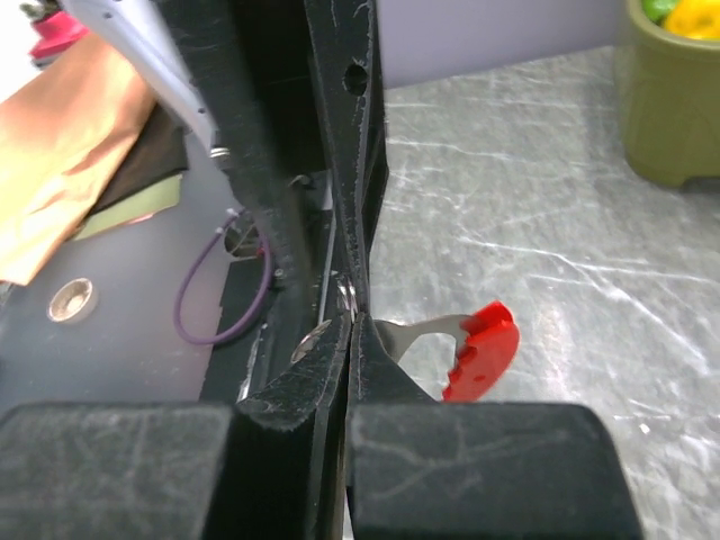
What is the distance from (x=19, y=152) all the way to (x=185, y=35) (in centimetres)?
82.1

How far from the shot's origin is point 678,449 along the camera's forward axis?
0.329 metres

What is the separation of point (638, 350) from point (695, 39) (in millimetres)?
246

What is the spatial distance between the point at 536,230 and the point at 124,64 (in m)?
0.769

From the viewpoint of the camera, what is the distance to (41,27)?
1090 millimetres

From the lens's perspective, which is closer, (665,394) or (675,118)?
(665,394)

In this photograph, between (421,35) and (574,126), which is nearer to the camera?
(574,126)

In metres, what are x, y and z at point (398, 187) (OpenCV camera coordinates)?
(0.039, -0.102, 0.562)

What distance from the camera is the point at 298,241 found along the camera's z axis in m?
0.169

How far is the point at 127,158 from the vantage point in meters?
0.767

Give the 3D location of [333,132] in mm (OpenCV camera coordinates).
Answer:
(-11, -43, 142)

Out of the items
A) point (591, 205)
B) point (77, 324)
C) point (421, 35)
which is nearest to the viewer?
point (591, 205)

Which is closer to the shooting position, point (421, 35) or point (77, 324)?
point (77, 324)

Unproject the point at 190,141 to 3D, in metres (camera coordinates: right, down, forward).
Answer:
(-0.303, -0.216, 0.751)

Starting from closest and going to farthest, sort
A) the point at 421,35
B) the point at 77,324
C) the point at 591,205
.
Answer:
the point at 591,205 → the point at 77,324 → the point at 421,35

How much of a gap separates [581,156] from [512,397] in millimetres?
299

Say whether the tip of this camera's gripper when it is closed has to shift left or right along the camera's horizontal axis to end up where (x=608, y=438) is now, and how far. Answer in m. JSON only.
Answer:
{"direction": "right", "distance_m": 0.023}

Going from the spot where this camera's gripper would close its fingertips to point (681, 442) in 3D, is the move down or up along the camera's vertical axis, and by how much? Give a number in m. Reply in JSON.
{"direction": "down", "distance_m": 0.114}

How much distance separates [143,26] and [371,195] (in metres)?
0.378

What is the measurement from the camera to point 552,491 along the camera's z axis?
0.098 feet

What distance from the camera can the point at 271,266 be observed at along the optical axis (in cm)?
52.3

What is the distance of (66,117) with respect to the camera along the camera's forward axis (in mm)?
765

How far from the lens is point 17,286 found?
2.156 ft

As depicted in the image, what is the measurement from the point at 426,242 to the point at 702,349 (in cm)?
27.1

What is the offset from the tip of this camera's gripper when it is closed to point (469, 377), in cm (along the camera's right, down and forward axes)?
(4.9, 2.9, 4.3)

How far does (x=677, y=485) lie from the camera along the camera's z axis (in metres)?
0.317

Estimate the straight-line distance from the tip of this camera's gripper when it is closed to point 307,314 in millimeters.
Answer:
343
